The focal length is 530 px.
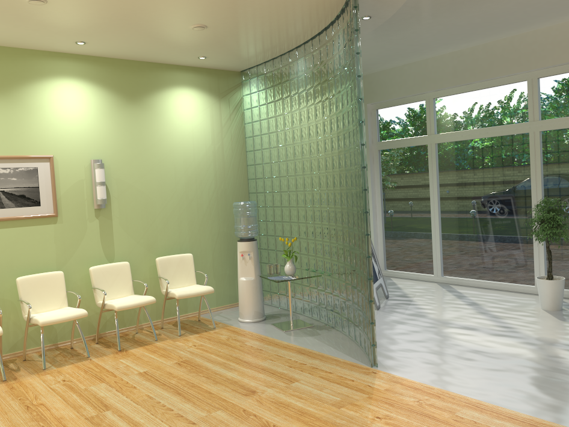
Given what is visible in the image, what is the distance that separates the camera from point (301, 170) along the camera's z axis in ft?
21.7

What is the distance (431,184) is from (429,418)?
5236 mm

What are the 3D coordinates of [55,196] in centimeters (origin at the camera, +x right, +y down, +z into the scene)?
(-259, -19, 607)

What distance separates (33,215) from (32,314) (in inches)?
42.8

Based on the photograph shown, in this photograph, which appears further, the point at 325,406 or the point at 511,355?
the point at 511,355

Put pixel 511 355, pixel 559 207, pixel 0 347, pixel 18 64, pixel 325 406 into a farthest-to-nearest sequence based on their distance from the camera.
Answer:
pixel 559 207 → pixel 18 64 → pixel 0 347 → pixel 511 355 → pixel 325 406

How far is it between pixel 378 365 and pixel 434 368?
1.63ft

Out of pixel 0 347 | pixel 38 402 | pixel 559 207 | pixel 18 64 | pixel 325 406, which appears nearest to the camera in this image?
pixel 325 406

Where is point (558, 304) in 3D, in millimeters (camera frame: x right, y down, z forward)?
(3262, 1077, 6317)

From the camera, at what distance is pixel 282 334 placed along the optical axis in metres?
6.05

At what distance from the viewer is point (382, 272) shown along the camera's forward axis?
9.35 m

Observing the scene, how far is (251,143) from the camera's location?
24.9 ft

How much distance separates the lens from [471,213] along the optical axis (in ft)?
26.0

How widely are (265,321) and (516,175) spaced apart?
13.0ft

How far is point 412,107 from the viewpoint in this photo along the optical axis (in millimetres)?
8606

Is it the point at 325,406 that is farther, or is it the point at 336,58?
the point at 336,58

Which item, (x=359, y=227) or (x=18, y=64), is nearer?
(x=359, y=227)

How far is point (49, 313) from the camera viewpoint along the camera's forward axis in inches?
222

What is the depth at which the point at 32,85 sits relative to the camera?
5.93m

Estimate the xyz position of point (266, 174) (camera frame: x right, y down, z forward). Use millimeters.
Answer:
(-253, -544, 7359)

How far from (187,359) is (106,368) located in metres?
0.79

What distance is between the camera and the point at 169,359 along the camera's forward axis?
17.7 ft

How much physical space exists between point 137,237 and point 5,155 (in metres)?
1.75
